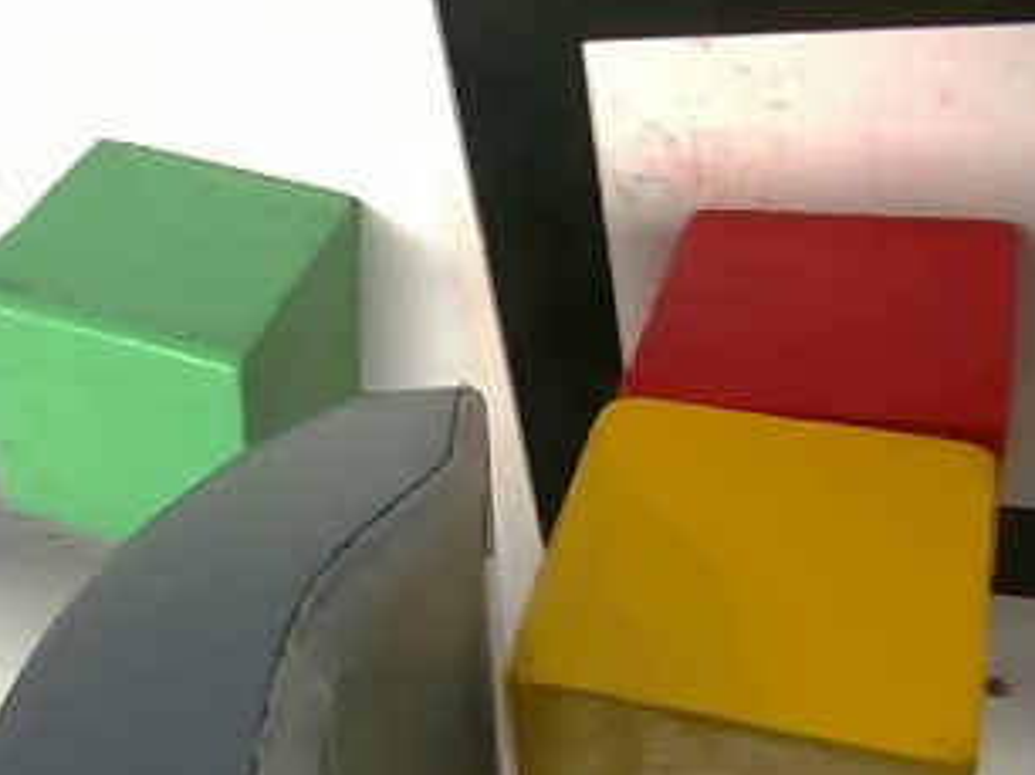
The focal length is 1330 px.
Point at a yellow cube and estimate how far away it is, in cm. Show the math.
Position in the image: (745, 665)
Edge pixels: (517, 647), (978, 692)
Size in the image = √((978 − 517)² + (692 − 647)²) = 463 px
Actual size ≈ 3.9 cm
Distance = focal length × actual size / size in the image = 1330 × 3.9 / 463 = 11.2 cm
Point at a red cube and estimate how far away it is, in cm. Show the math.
Position in the image: (843, 319)
Edge pixels: (663, 284), (1014, 341)
Size in the image = √((1014 − 663)² + (341 − 284)²) = 356 px
Actual size ≈ 4.0 cm
Distance = focal length × actual size / size in the image = 1330 × 4.0 / 356 = 14.9 cm
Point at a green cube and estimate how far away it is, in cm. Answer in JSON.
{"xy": [160, 319], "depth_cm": 16.3}
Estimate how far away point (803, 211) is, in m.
0.166
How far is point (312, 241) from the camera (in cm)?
17.7
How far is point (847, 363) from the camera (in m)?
0.142
